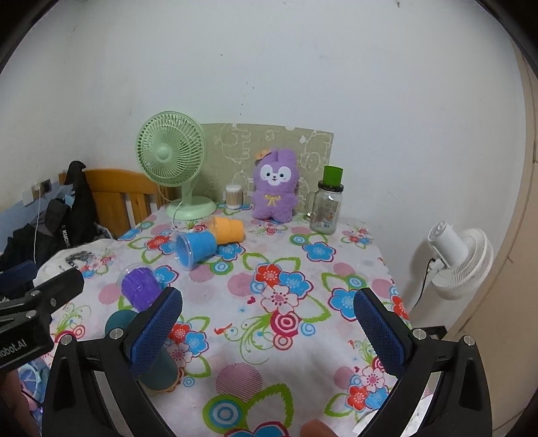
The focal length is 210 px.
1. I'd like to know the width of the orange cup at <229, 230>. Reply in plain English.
Probably around 8.3 cm.
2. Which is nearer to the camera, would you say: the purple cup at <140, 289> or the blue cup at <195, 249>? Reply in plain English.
The purple cup.
